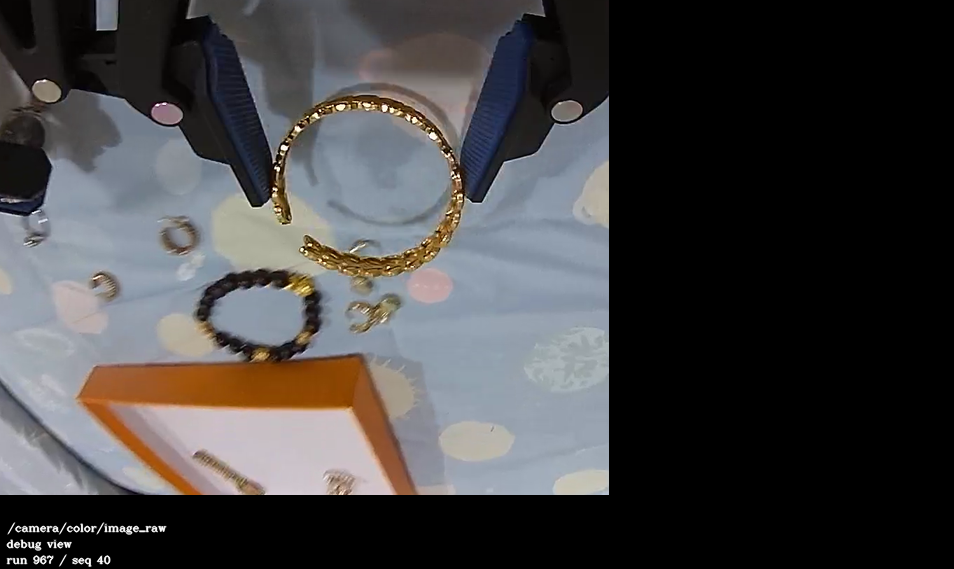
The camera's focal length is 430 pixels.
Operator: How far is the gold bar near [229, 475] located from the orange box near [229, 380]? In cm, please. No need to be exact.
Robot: 17
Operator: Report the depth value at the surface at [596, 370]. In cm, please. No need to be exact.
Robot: 18
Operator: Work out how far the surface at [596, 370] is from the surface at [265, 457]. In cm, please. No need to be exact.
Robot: 24
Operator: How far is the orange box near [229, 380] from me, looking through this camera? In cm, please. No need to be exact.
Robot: 23
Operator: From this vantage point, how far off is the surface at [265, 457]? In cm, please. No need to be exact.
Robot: 31
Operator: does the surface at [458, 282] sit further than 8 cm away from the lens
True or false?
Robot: True
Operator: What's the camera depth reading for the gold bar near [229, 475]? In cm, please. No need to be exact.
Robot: 34
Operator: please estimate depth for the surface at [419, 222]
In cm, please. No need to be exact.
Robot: 16
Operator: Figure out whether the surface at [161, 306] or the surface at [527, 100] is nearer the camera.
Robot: surface at [527, 100]
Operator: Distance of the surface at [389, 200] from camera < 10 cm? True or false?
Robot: False
